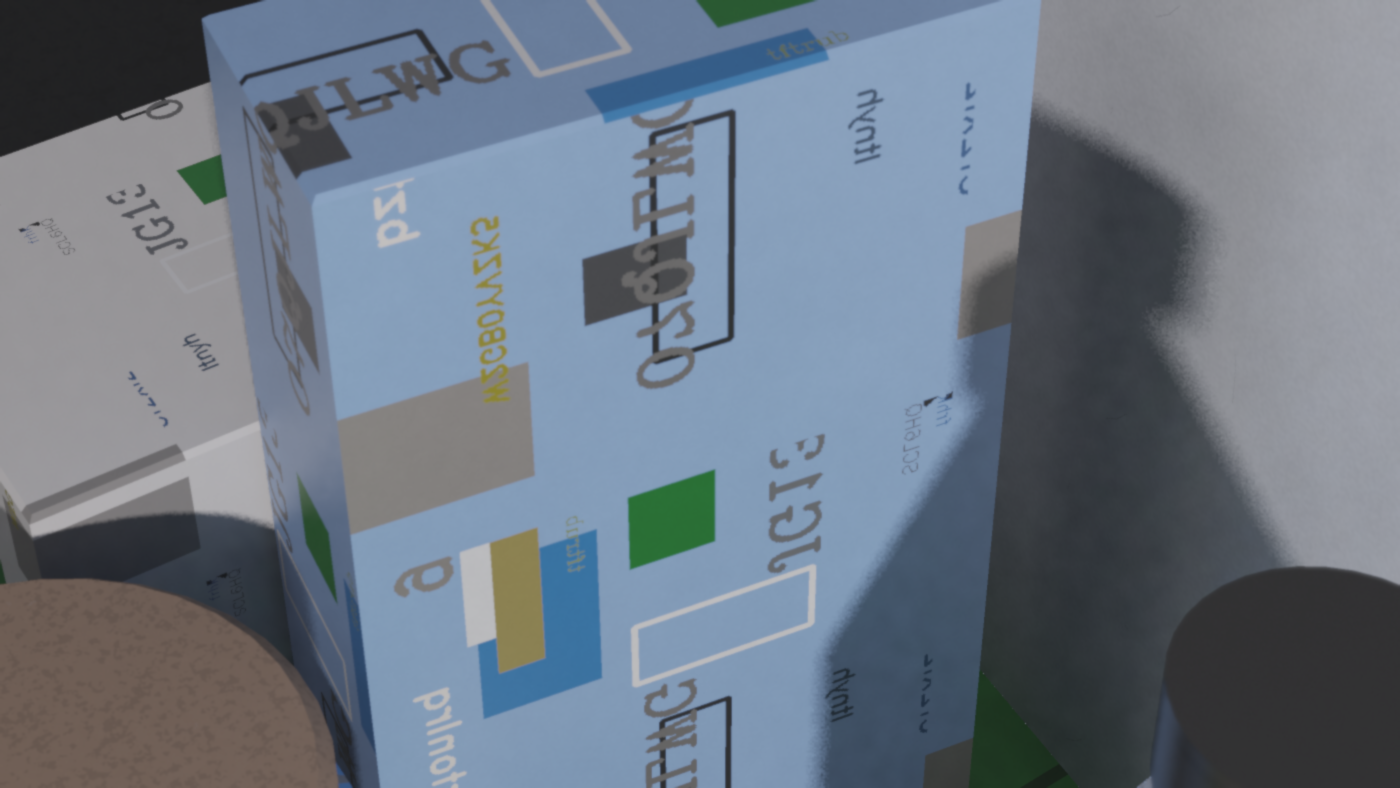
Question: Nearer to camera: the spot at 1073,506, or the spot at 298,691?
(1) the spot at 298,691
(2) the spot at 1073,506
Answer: (1)

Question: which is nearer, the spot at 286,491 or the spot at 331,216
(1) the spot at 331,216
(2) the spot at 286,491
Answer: (1)

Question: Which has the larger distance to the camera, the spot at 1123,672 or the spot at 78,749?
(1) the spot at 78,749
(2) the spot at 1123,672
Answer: (2)

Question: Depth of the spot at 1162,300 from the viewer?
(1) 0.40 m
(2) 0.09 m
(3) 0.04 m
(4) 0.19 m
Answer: (1)

